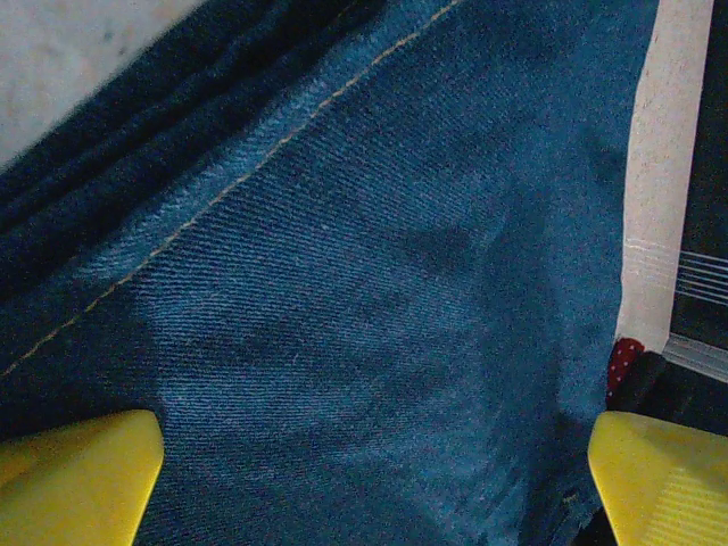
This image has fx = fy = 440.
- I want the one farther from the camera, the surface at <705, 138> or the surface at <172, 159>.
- I think the surface at <705, 138>.
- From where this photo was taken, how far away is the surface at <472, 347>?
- 17.3 cm or so.
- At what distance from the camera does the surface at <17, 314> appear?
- I'd estimate 7.2 cm.
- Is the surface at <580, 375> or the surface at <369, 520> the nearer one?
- The nearer one is the surface at <369, 520>.
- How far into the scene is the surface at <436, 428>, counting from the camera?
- 17.0 cm from the camera.
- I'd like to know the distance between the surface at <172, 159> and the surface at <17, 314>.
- 3.6 cm
